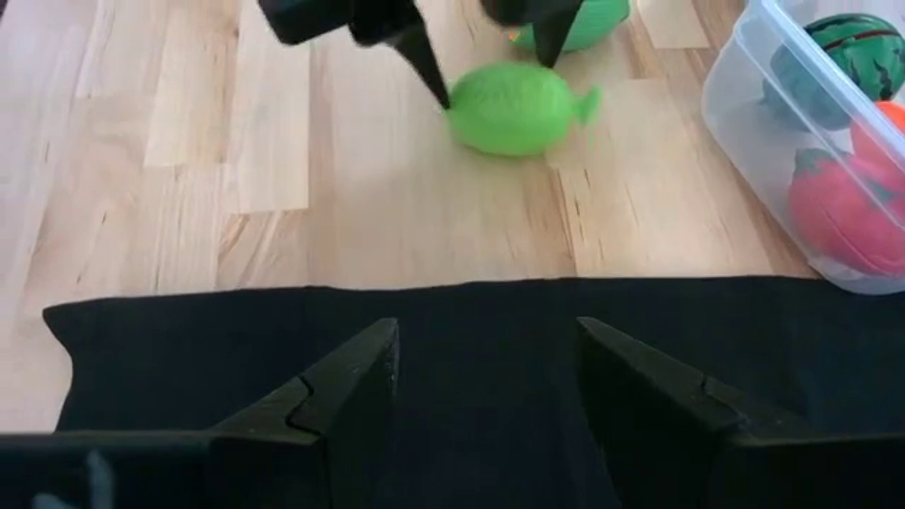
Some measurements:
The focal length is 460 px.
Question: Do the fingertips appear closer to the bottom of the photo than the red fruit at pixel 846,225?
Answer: yes

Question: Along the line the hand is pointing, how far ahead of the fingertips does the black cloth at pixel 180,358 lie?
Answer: 7.4 centimetres

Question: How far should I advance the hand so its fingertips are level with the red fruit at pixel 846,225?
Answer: 11.8 centimetres

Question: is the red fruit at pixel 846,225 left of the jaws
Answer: no

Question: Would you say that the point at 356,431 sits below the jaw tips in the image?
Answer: yes

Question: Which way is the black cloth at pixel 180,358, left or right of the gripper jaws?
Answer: left

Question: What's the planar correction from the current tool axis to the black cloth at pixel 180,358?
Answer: 12.8 centimetres left; 5.4 centimetres down

